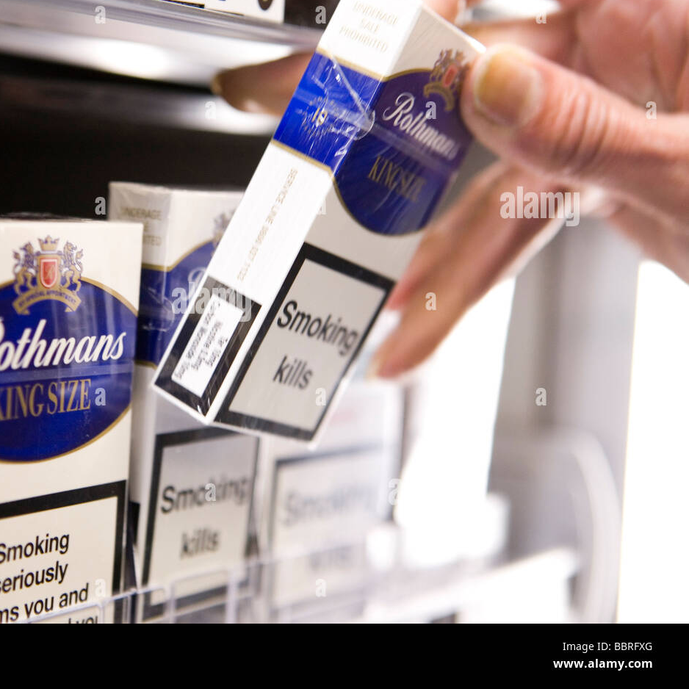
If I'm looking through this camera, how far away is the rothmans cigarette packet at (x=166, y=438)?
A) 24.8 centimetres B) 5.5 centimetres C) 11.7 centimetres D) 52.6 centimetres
A
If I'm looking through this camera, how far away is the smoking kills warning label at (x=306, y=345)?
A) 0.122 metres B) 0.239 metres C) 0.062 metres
B
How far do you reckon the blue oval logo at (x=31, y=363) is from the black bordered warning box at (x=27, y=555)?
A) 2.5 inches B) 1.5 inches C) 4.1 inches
B
